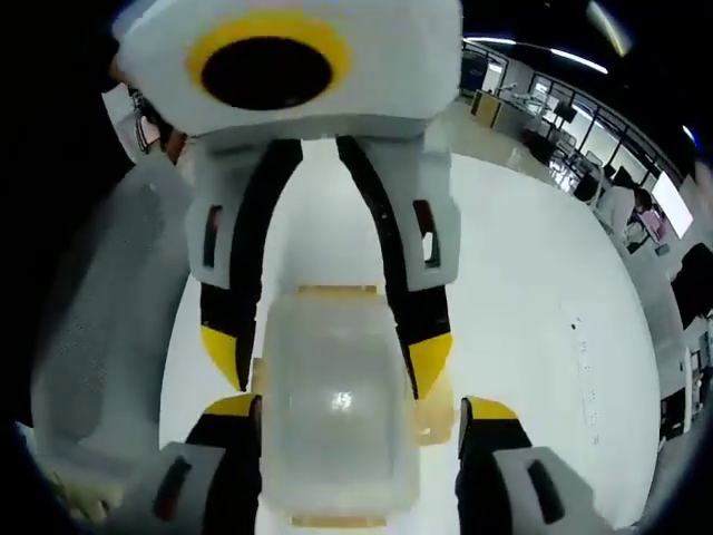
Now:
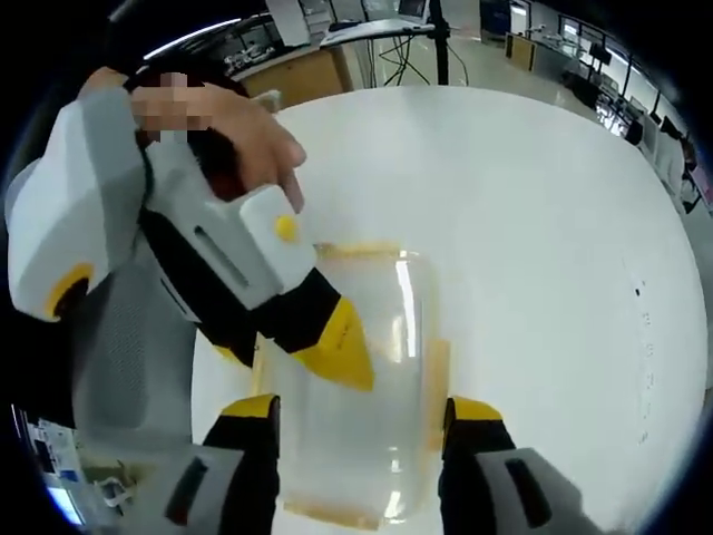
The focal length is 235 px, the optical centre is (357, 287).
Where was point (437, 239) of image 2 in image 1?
hidden
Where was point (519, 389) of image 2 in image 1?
hidden
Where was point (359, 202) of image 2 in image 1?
[335, 249]
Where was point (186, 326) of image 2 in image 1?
[149, 346]
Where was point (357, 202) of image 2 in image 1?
[333, 249]
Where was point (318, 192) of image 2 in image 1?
[297, 234]
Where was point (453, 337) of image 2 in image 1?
hidden
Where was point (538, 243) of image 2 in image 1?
[485, 292]
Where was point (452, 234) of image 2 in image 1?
hidden
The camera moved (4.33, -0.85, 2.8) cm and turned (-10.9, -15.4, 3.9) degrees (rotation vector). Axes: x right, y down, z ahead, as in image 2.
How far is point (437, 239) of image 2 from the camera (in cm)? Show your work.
Same point in image 1: hidden, so can't triangulate
Estimated depth ~ 22.0 cm
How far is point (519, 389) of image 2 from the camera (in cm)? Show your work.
Same point in image 1: hidden, so can't triangulate
Estimated depth ~ 15.4 cm
